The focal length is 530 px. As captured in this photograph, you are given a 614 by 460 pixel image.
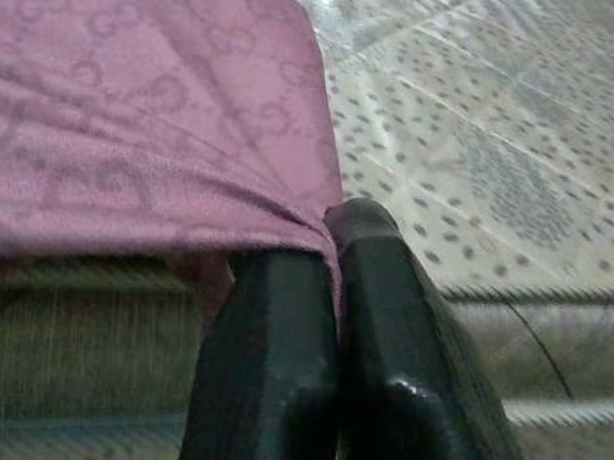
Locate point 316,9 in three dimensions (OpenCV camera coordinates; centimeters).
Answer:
(0.8, -18.6, 43.9)

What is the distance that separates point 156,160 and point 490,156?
1.014 feet

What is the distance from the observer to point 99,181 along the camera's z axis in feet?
0.28

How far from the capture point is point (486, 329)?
0.27 m

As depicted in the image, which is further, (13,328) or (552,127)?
(552,127)

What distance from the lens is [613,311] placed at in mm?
295

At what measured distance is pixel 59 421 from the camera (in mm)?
230

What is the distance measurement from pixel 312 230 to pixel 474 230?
24.4 cm

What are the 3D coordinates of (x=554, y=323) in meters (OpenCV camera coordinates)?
(0.126, 0.047, 0.283)

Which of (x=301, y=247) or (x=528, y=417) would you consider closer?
(x=301, y=247)

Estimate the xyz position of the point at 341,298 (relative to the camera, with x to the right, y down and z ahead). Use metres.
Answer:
(0.004, 0.009, 0.069)

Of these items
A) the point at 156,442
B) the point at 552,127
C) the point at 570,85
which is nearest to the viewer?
the point at 156,442

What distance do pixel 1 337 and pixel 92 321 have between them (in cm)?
3.3

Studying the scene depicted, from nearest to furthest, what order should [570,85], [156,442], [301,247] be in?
[301,247]
[156,442]
[570,85]

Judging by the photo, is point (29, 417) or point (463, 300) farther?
point (463, 300)

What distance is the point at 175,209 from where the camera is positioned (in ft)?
0.25

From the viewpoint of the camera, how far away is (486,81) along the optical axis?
0.43 meters

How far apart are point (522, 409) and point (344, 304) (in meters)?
0.28

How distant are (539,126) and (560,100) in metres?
0.06

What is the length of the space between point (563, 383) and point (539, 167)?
14.1 cm

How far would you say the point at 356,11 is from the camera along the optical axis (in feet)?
1.51

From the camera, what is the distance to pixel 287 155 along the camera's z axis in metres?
0.12

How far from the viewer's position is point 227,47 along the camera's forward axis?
15.5 centimetres
